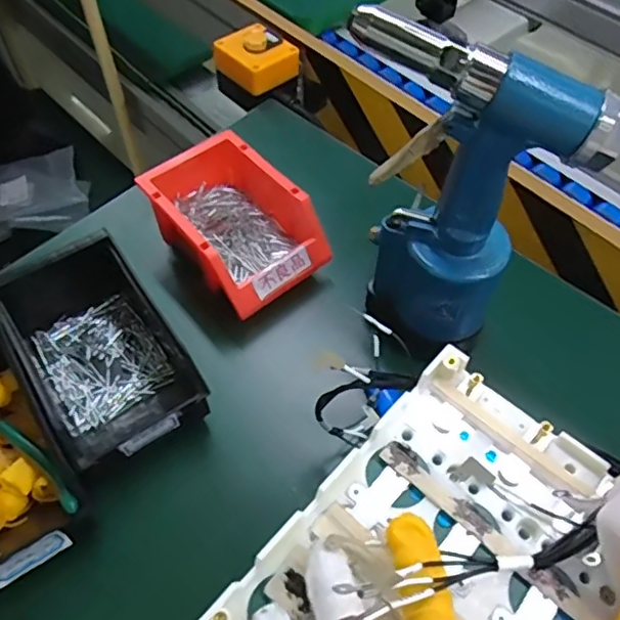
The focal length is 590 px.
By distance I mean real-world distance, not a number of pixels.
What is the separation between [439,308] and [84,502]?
28.8 centimetres

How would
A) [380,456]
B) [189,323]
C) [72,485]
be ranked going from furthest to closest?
[189,323]
[72,485]
[380,456]

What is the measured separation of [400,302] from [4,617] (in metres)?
0.36

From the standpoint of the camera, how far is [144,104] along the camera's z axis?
1.36 meters

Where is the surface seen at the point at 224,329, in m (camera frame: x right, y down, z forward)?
(-0.077, 0.018, 0.538)

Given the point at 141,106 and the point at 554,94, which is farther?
the point at 141,106

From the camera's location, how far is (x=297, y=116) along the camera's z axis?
0.72m

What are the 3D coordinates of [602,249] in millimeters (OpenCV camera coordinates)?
(281, -58, 570)

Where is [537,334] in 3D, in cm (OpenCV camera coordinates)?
(23.1, 2.4, 60.2)

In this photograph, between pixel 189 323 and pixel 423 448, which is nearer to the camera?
pixel 423 448

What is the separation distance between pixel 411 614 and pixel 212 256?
32.8 centimetres

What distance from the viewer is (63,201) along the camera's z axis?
1453 mm

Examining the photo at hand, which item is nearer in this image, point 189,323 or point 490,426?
point 490,426

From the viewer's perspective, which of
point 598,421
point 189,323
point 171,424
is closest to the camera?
point 171,424

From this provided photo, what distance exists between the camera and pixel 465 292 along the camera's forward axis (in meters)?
0.44

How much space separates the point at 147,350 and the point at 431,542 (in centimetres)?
32.9

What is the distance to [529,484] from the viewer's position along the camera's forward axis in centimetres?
30.4

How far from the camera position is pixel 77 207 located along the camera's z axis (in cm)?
145.9

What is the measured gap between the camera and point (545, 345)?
60.1 centimetres

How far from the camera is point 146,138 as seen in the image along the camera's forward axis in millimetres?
1429

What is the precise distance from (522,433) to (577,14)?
926 mm

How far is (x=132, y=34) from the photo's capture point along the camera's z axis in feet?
4.44

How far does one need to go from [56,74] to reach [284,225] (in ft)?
5.50
